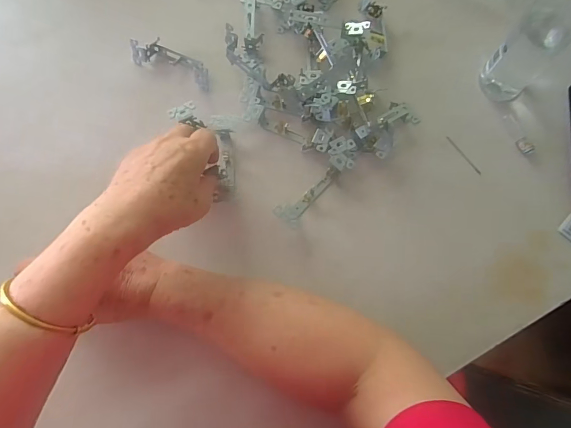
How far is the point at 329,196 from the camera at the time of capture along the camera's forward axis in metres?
0.42

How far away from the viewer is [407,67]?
46.8 cm

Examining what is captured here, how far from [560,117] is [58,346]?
0.58 meters

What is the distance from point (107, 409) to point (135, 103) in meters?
0.36

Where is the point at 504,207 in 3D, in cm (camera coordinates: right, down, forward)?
(26.1, -0.8, 41.7)

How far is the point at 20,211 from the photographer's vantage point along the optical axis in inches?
17.55

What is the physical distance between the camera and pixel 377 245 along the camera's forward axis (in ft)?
1.33

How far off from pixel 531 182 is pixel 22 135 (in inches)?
24.59

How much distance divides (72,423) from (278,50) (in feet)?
1.59

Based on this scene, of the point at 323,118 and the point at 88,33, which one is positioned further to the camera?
the point at 88,33

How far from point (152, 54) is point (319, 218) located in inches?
11.99

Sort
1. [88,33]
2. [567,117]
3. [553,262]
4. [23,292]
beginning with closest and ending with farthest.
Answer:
[23,292]
[553,262]
[567,117]
[88,33]

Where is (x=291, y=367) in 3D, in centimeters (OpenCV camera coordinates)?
(0.6, 13.8, 32.5)

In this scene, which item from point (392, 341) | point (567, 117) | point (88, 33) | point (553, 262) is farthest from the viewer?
point (88, 33)

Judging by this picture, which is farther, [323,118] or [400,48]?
[400,48]

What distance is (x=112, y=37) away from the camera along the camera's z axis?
49.8 centimetres

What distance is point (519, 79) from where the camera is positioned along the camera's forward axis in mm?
422

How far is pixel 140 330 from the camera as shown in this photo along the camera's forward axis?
1.331 ft

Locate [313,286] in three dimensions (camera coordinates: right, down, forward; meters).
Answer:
(0.032, 0.081, 0.406)

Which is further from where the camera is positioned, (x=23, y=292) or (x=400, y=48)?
(x=400, y=48)

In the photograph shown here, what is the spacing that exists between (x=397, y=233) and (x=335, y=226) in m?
0.07

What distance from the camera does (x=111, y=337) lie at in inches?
15.81

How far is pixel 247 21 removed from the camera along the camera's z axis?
0.47m
